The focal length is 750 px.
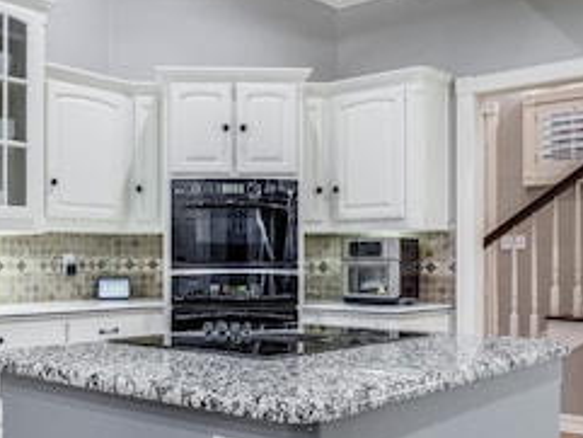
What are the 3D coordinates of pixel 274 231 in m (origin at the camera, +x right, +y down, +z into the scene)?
(-0.11, 0.07, 4.12)

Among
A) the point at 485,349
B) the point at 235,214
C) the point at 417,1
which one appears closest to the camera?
the point at 485,349

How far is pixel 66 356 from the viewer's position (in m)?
1.61

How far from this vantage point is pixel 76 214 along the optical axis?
3840mm

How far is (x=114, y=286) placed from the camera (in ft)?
13.4

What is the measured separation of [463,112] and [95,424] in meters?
3.54

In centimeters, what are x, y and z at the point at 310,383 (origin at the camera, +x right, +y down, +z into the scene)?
(3, 29, 131)

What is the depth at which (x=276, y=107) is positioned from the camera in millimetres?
4237

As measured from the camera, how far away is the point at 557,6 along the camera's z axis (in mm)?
4282

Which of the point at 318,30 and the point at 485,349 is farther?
the point at 318,30

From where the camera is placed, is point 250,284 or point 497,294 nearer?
point 250,284

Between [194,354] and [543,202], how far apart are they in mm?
3926

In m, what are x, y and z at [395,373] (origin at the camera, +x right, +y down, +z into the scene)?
(0.19, 0.30, 1.44)

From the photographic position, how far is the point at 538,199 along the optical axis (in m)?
5.11

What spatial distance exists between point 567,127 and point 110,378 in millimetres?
4733

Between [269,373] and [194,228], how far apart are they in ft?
8.76

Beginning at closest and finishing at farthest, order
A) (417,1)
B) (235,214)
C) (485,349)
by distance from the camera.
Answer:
(485,349)
(235,214)
(417,1)

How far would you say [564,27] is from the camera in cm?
425

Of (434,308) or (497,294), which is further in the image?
(497,294)

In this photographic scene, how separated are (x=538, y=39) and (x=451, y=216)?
106 cm

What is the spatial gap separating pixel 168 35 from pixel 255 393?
3.76 meters

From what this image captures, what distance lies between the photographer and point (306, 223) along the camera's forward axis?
14.6ft

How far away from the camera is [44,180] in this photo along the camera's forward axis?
3687mm
